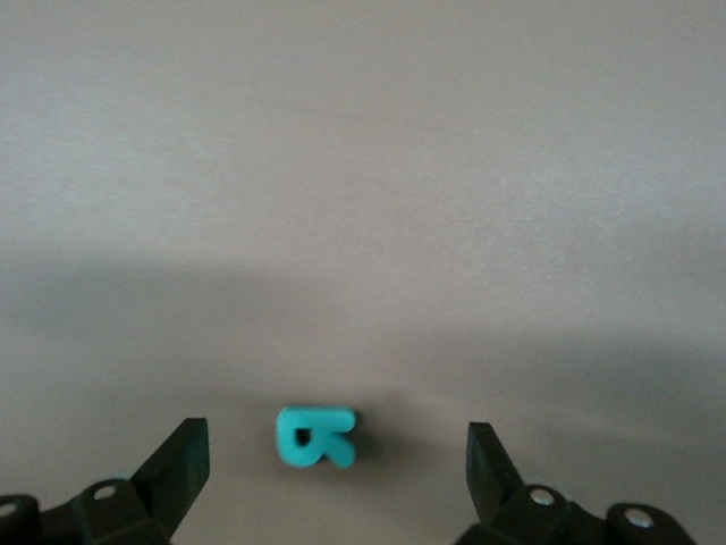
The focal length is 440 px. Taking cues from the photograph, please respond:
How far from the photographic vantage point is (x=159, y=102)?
0.640 ft

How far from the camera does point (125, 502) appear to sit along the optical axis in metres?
0.100

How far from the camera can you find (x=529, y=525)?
0.309 ft

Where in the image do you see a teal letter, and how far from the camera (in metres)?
(315, 438), 0.193 metres

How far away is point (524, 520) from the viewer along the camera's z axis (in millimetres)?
96

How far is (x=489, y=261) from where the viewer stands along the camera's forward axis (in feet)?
0.652

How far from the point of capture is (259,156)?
19.6cm

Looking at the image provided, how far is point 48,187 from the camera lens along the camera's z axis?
0.196 m

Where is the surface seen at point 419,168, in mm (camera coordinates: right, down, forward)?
(24, -49, 197)

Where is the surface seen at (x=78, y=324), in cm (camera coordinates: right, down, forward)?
(-13.1, 2.1, 19.8)

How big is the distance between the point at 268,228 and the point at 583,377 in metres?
0.159

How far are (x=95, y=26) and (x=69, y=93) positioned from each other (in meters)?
0.032

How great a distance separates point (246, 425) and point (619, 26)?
0.809 ft

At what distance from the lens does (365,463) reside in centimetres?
20.2

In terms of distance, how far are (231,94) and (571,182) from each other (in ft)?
0.516
